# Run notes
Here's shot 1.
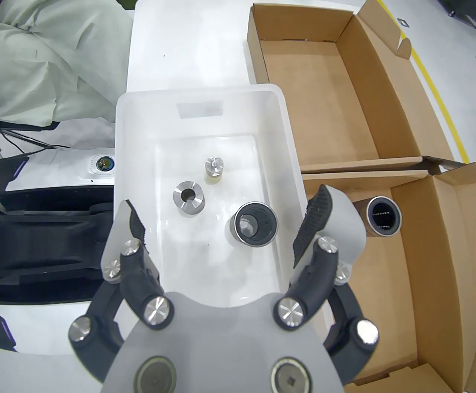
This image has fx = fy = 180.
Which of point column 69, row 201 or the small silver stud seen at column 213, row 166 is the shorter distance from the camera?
The closer one is the small silver stud seen at column 213, row 166.
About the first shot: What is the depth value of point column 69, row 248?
Roughly 51.0 cm from the viewpoint.
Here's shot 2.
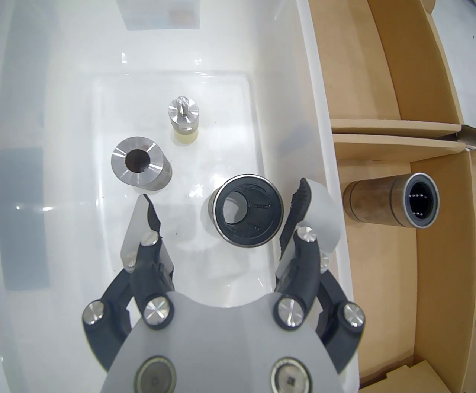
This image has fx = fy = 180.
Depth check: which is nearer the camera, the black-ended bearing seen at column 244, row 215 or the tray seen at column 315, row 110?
The tray, it seems.
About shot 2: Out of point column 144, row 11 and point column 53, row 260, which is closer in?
Pretty sure it's point column 144, row 11.
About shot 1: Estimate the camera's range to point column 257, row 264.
I'd estimate 25.9 cm.
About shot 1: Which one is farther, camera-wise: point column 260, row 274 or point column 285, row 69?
Point column 285, row 69 is deeper.
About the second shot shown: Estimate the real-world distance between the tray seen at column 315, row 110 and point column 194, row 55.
roughly 14.1 cm
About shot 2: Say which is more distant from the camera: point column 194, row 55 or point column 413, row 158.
Point column 413, row 158 is deeper.
